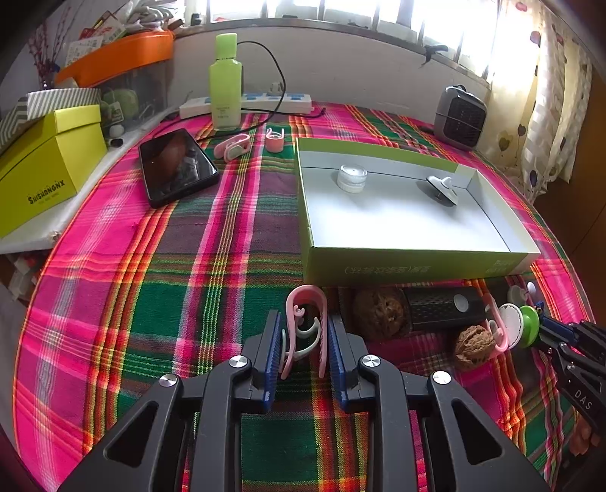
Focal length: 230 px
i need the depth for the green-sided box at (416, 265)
~13.1 cm
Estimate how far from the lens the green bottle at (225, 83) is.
~24.3 cm
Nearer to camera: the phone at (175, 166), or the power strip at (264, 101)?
the phone
